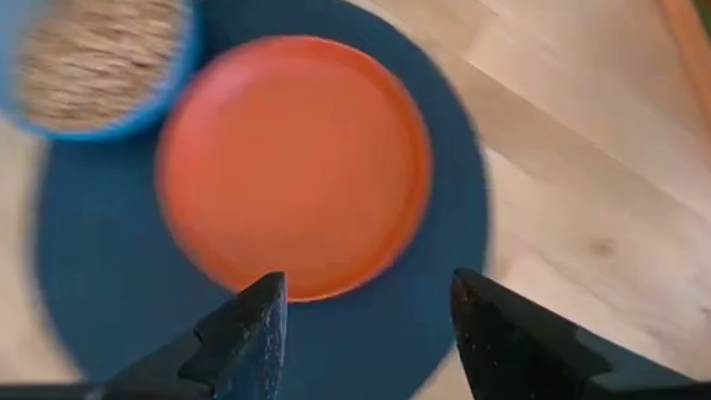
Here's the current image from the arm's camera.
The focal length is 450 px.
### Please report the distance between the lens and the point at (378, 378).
34.6 cm

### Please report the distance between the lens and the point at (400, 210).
33.5 cm

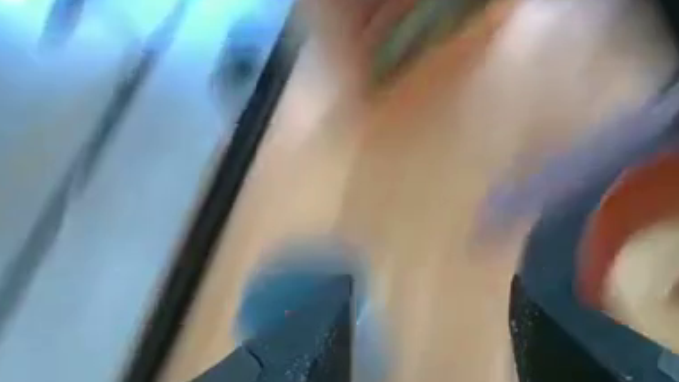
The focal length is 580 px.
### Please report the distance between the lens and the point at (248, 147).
54.8 cm

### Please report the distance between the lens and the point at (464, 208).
44.6 cm

